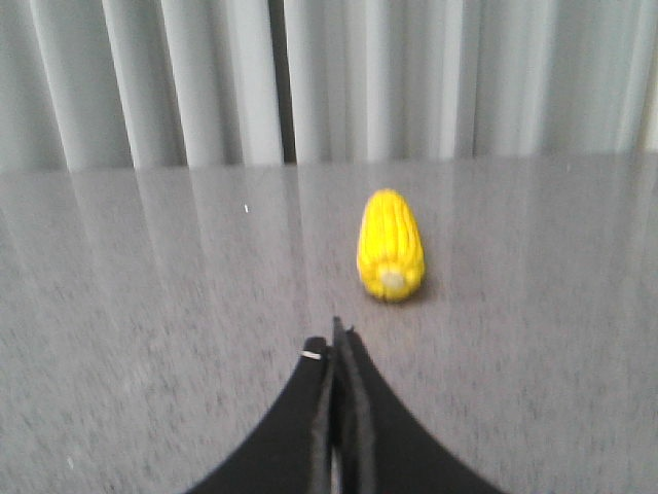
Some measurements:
camera range to the point at column 57, row 134 (cm):
80.4
nearest to cam (the point at column 330, row 266|the point at column 553, row 371):
point at column 553, row 371
depth at the point at column 377, row 197 (cm):
49.0
distance between the point at column 593, row 65 and the point at column 57, row 134 (cm):
80.4
the point at column 634, row 150 z-depth (cm):
75.5
the point at column 451, row 144 camera range (cm):
74.2
